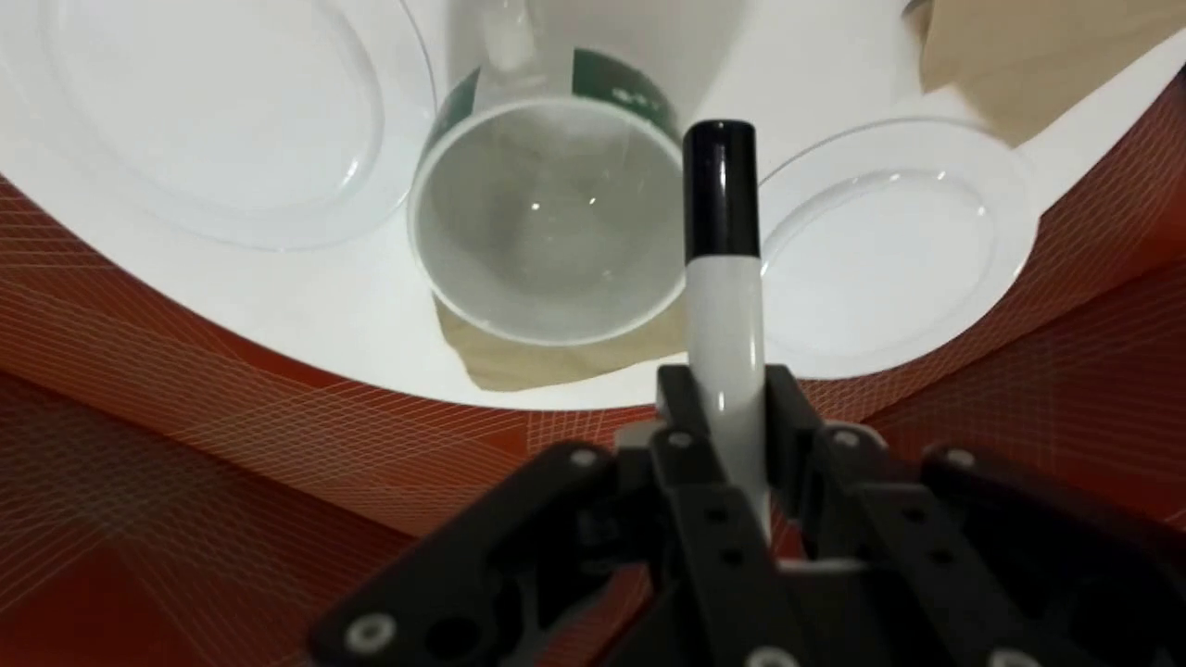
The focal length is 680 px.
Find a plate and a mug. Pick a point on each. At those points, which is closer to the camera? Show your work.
Plate: pixel (900, 216), depth ≈ 37.8 cm
Mug: pixel (545, 200), depth ≈ 33.6 cm
Compare the depths: 33.6 < 37.8
Answer: mug
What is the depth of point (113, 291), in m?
0.710
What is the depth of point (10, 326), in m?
0.735
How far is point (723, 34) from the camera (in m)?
0.305
